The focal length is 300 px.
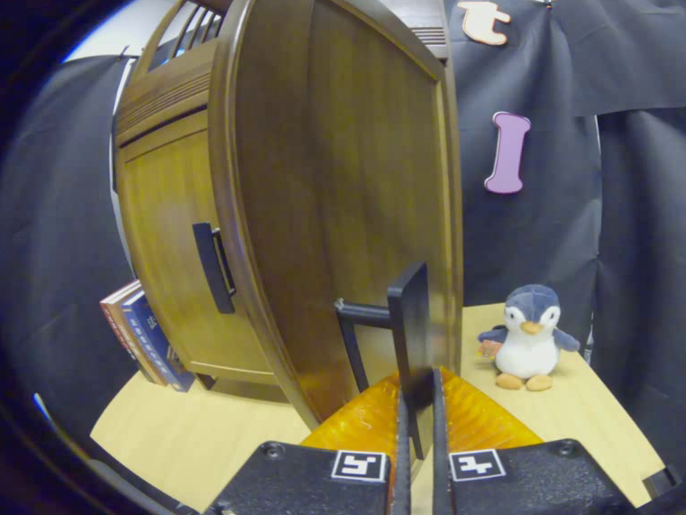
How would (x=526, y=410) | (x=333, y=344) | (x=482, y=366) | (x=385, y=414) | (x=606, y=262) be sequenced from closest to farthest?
(x=385, y=414), (x=333, y=344), (x=526, y=410), (x=482, y=366), (x=606, y=262)

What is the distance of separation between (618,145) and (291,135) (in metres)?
0.878

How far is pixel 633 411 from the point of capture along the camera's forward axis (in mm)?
364

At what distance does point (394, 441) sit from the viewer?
78mm

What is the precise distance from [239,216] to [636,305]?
0.893m

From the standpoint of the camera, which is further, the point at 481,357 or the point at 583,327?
the point at 583,327

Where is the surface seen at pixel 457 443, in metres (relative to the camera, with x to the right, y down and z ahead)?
(0.032, 0.069, 0.070)

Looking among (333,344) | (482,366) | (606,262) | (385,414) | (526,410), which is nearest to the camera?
(385,414)

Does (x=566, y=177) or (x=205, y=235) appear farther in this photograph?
(x=566, y=177)

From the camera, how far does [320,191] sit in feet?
0.416

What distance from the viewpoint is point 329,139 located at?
4.96 inches

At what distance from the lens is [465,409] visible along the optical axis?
0.092 metres

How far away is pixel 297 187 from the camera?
0.380ft

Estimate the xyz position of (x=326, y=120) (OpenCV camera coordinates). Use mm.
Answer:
(-11, -72, 122)

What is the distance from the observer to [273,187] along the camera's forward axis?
0.346 ft

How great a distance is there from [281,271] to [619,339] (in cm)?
94.4

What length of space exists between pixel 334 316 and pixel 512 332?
291 mm

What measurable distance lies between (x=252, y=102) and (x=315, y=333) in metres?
0.111

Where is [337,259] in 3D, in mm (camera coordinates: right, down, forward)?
(-3, 1, 140)

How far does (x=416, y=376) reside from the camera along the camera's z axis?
0.366 feet

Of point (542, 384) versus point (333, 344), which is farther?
point (542, 384)

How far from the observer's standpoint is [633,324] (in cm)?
45.7

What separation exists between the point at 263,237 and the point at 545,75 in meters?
1.074
